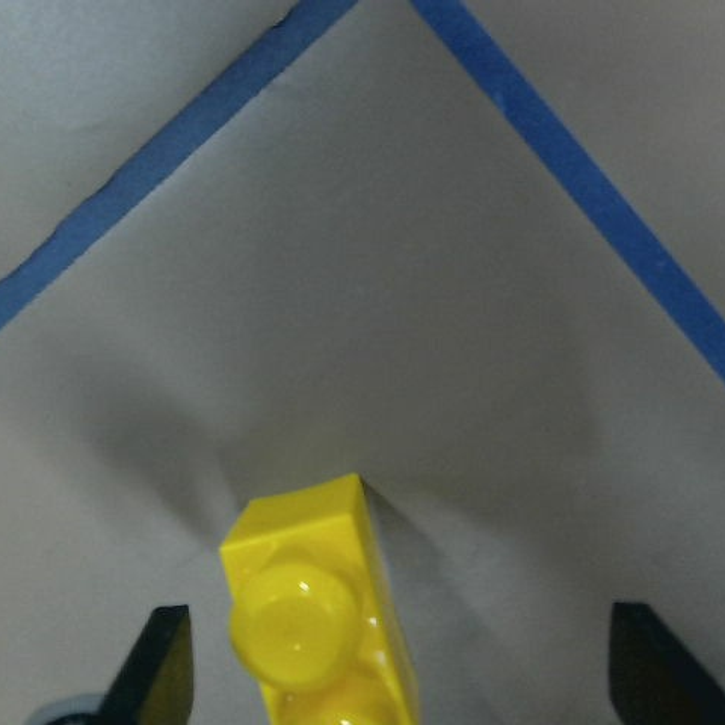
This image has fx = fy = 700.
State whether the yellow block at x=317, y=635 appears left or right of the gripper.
It's left for the yellow block at x=317, y=635.
